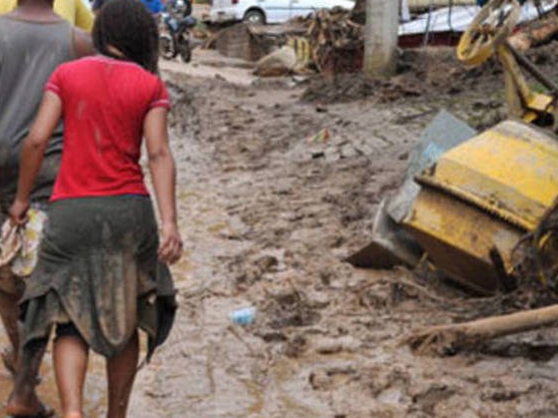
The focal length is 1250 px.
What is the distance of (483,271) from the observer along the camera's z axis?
627 centimetres

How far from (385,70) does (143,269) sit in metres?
13.3

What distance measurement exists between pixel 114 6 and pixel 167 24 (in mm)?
22320

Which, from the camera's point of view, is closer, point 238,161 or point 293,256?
point 293,256

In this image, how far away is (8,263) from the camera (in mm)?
4782

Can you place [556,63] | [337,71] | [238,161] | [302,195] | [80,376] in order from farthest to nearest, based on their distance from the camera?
[337,71], [556,63], [238,161], [302,195], [80,376]

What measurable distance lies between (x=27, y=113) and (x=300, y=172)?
6.08 metres

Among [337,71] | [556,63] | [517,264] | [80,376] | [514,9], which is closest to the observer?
[80,376]

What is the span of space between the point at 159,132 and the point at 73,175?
34cm

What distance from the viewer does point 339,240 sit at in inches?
314

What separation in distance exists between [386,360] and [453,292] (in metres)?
1.13

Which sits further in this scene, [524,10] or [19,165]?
[524,10]

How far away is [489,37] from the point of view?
718 centimetres

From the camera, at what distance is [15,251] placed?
15.5ft

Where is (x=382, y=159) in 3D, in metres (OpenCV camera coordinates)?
(0.87, -0.42, 10.51)

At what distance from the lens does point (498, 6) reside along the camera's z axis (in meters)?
7.43

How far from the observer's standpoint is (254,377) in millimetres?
5580

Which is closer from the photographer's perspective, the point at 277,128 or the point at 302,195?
the point at 302,195

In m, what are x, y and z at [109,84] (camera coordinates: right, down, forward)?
(-0.59, -0.43, 4.33)

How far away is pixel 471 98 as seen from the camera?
1420 cm

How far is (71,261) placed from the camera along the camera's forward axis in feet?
14.3

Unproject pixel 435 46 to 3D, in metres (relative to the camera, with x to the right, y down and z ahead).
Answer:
(2.96, -3.07, 23.53)

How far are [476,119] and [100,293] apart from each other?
7.80 metres
